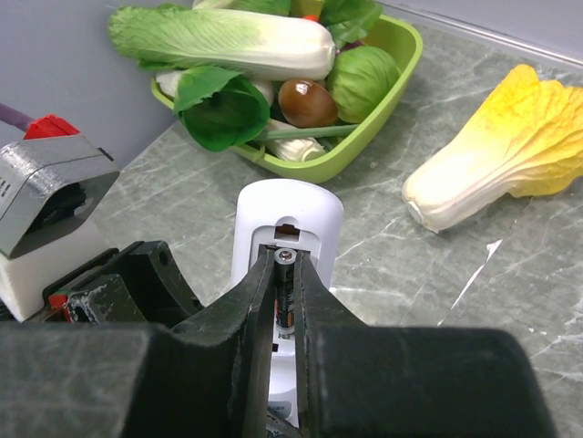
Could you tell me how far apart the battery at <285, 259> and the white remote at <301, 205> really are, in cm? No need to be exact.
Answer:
2 centimetres
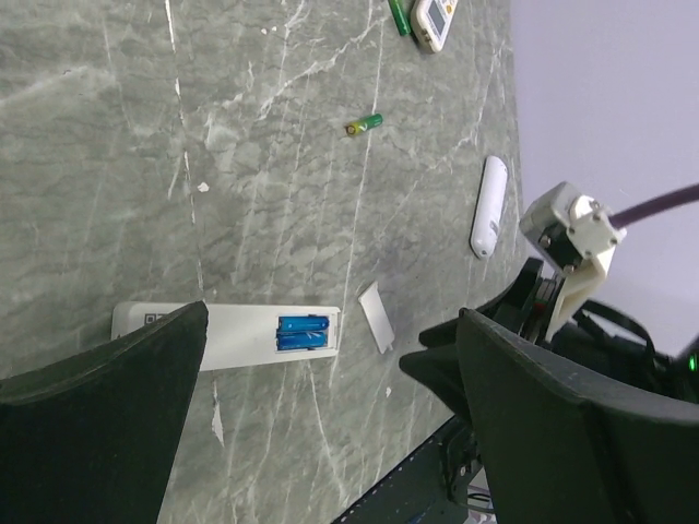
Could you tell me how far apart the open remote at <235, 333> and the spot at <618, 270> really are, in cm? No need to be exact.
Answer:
65 centimetres
